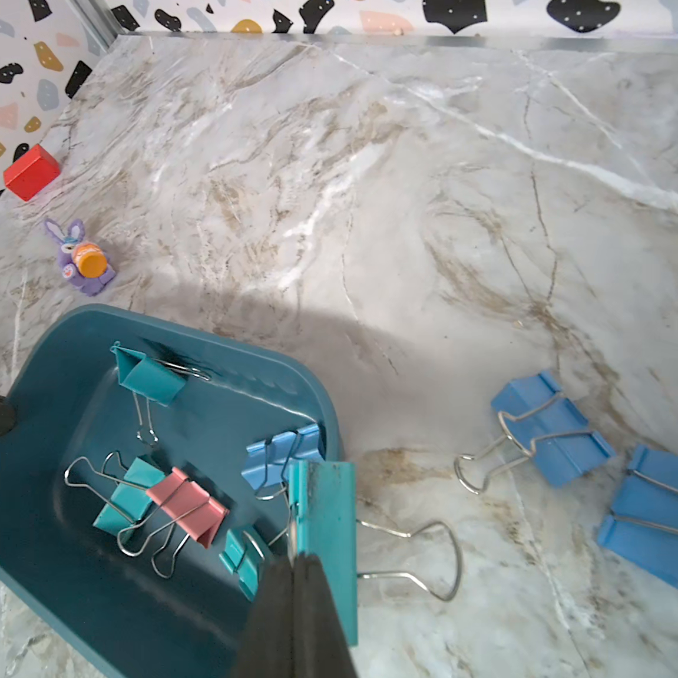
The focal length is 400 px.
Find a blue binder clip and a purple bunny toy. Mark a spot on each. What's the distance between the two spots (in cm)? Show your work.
Blue binder clip: pixel (544, 423), depth: about 19.7 cm
Purple bunny toy: pixel (80, 256), depth: about 35.9 cm
Difference in the image plane: about 33.7 cm
Depth difference = 35.9 - 19.7 = 16.2 cm
Total distance = sqrt(difference in the image plane^2 + depth difference^2) = sqrt(33.7^2 + 16.2^2) = 37.4 cm
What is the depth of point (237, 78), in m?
0.44
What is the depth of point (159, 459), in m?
0.29
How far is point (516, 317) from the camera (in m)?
0.24
